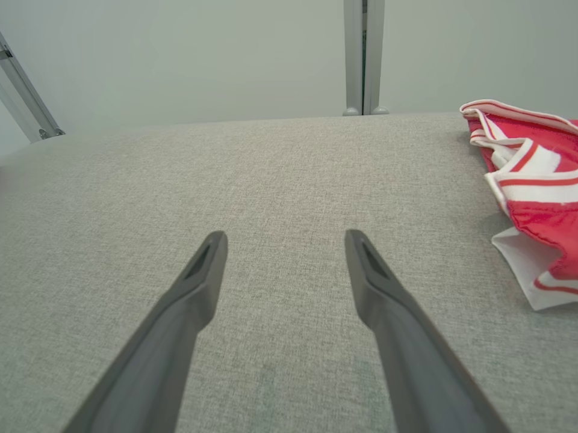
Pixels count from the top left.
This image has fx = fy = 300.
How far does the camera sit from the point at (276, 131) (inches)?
14.4 inches
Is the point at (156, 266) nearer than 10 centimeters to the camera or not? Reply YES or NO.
NO
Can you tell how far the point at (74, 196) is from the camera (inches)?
11.8 inches
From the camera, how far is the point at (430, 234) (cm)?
19.8 centimeters
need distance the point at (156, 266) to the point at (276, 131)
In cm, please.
22.7 centimeters
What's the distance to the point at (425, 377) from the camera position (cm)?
6.1 centimeters
